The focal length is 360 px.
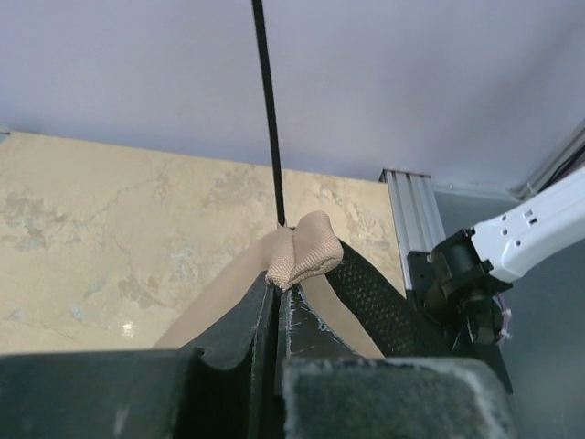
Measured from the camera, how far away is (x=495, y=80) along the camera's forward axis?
55.6cm

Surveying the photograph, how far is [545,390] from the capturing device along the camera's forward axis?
18.64 inches

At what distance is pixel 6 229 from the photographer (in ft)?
1.677

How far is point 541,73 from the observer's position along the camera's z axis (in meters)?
0.544

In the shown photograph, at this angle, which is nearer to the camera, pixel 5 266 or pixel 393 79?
pixel 5 266

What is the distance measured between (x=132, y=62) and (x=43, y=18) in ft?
0.414

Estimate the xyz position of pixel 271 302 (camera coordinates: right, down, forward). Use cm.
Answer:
(-0.8, 2.4, 10.8)

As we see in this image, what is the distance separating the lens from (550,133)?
2.046ft

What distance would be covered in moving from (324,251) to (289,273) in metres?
0.015

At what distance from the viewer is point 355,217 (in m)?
0.630

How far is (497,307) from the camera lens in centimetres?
53.9

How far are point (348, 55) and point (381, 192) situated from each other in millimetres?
257

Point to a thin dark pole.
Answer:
(270, 110)

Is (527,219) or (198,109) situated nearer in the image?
(527,219)

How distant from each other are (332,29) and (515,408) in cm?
56.8

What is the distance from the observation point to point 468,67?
1.782 ft

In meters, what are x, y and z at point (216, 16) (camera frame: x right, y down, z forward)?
(-0.117, -0.293, 0.503)

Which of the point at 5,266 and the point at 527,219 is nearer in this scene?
the point at 527,219
